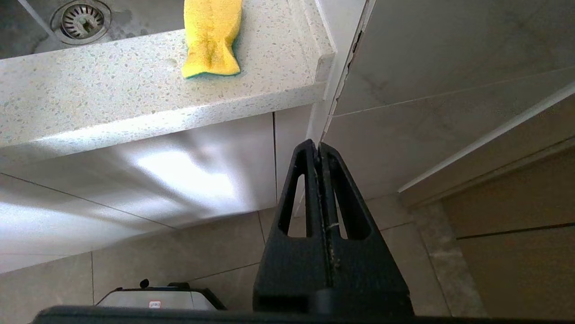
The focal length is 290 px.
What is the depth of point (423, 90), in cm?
35.2
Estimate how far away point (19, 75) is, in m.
0.303
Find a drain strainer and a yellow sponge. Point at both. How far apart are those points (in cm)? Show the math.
Drain strainer: pixel (81, 19), depth ≈ 63.1 cm
Yellow sponge: pixel (212, 16), depth ≈ 30.5 cm
Gap across the image ≈ 41.3 cm
Depth gap = 63.1 - 30.5 = 32.6 cm
Straight-line distance = √(gap across the image² + depth gap²) = √(41.3² + 32.6²) = 52.6 cm
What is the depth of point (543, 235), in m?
0.745
